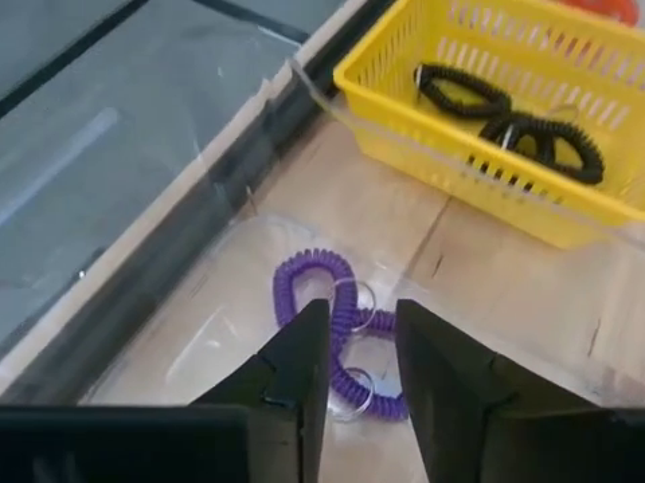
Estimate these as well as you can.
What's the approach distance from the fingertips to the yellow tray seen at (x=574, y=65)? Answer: 166 millimetres
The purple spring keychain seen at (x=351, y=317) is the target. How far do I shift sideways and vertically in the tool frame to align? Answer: 2 millimetres right; 45 millimetres down
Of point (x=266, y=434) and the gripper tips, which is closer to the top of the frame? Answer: The gripper tips
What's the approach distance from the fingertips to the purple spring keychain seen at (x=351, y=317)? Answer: 83 millimetres
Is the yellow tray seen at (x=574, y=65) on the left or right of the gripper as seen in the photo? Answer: Right
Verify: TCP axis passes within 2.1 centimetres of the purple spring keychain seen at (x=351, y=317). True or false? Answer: False
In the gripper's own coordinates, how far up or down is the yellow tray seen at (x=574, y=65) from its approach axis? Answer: 68 millimetres up
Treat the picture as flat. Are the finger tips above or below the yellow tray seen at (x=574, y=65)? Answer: Below
